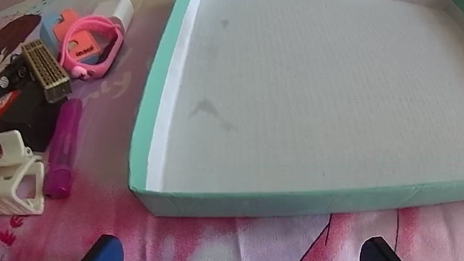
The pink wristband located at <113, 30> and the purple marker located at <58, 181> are 145 mm apart.
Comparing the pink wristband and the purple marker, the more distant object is the pink wristband.
